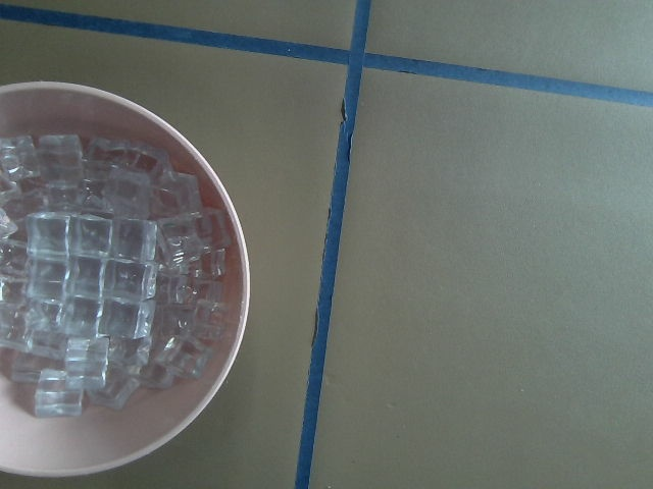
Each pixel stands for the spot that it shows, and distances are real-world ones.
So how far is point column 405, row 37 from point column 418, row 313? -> 196mm
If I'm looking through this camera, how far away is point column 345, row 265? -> 338mm
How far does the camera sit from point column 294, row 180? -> 333mm
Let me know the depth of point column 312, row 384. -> 341mm
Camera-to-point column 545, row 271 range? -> 342mm
